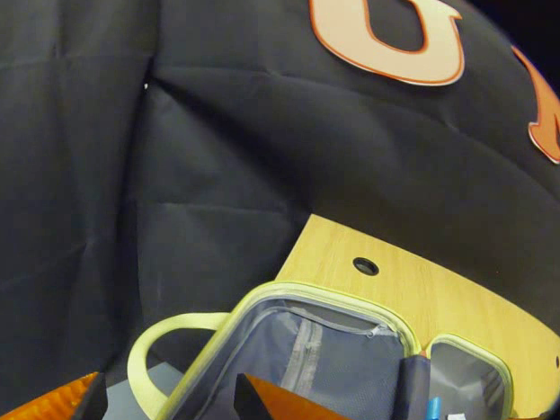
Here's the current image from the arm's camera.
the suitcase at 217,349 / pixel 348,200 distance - 483 millimeters
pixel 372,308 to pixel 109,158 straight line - 563 millimeters
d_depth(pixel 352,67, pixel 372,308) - 126 millimeters
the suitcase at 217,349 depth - 225 millimeters
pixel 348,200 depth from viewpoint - 630 millimeters
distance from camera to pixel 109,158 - 511 millimeters
